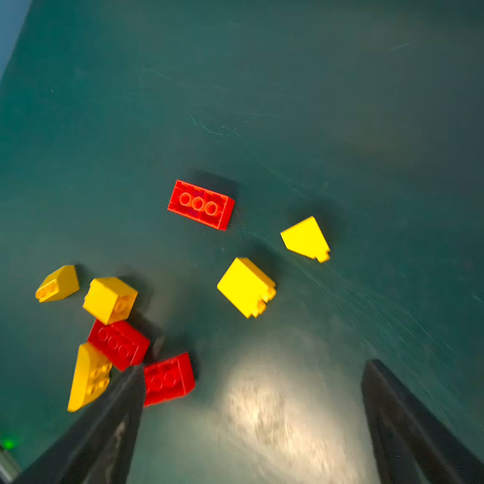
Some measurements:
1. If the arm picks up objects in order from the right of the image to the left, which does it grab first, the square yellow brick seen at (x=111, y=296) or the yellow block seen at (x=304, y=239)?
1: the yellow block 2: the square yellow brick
1
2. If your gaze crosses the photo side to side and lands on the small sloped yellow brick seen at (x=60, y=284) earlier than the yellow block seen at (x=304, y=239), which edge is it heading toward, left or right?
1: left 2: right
2
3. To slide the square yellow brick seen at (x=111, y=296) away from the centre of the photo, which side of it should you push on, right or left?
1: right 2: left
1
